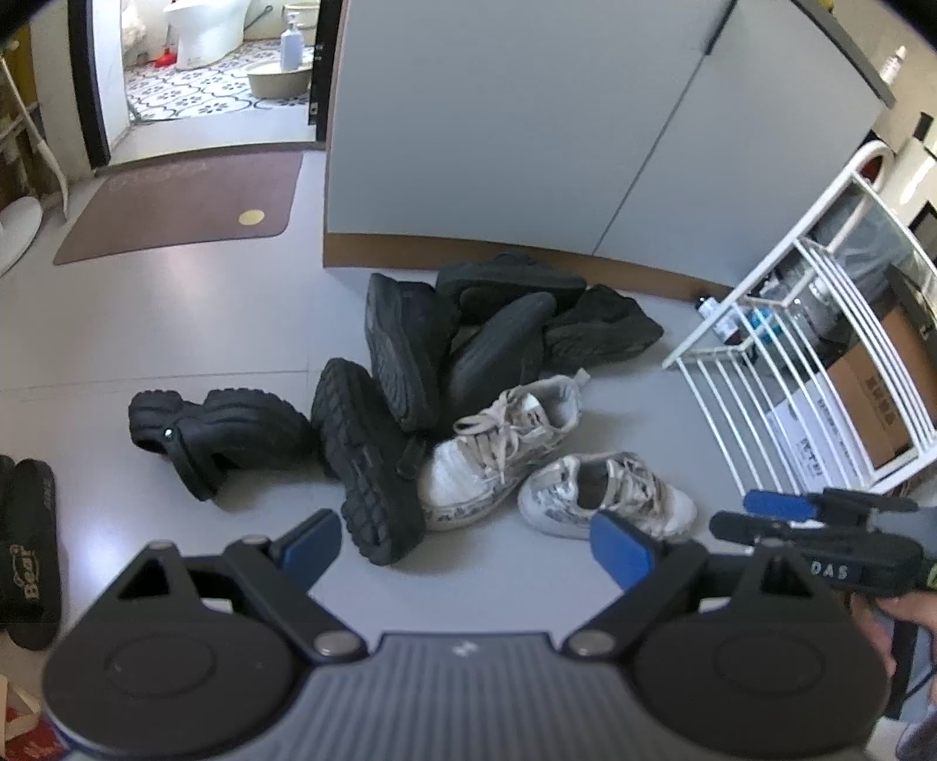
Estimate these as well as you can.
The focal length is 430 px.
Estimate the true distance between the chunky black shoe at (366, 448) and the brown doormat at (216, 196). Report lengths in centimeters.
73.7 cm.
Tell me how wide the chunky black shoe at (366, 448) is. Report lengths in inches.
3.9 in.
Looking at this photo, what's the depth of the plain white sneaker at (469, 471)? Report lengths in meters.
0.523 m.
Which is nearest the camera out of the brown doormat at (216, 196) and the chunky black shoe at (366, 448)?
The chunky black shoe.
